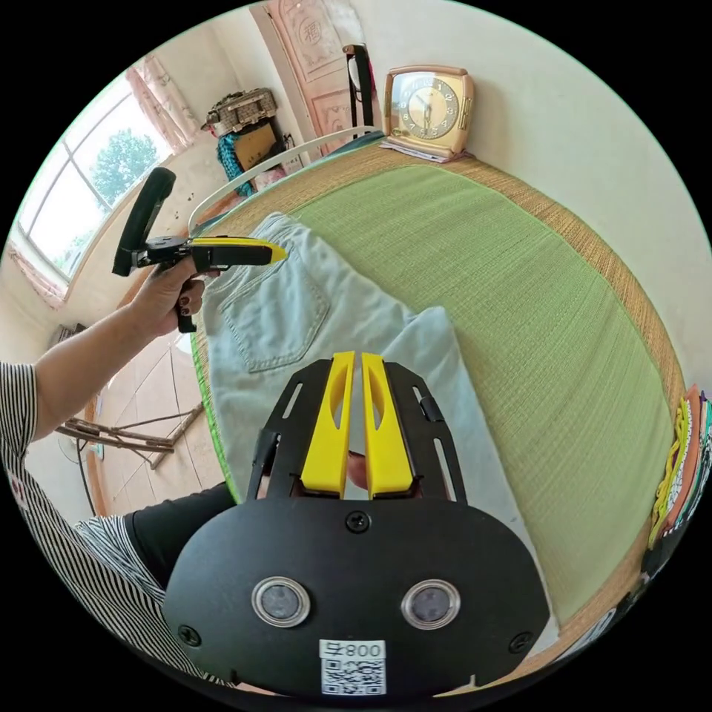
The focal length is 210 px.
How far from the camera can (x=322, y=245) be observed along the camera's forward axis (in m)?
0.287

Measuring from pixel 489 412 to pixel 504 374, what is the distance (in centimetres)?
5.4

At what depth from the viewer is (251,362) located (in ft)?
0.882

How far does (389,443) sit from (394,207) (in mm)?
472

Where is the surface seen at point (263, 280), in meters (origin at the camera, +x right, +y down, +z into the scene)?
(-0.161, -0.139, 0.316)

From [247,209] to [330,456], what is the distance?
0.762m

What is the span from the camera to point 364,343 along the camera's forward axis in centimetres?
25.4

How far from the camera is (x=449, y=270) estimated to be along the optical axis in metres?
0.292

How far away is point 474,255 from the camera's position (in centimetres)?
29.4

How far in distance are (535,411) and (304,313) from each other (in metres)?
0.340

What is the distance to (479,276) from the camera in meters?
0.279

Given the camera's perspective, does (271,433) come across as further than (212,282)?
No

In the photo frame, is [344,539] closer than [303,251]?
Yes

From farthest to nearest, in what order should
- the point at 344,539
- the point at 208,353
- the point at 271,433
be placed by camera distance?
the point at 208,353
the point at 271,433
the point at 344,539

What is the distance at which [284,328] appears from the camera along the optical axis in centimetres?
28.2

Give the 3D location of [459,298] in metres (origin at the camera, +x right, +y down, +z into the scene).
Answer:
(0.146, -0.093, 0.273)

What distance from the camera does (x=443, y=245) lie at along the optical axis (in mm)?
311

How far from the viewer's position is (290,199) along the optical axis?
46.6cm

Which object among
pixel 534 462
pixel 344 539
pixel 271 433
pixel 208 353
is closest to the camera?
pixel 344 539

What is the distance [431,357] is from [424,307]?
0.087 meters

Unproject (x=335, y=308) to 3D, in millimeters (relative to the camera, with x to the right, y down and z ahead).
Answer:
(-31, -73, 273)

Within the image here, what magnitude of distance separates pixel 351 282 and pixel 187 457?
1.203 m

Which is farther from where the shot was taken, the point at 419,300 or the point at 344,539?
the point at 419,300
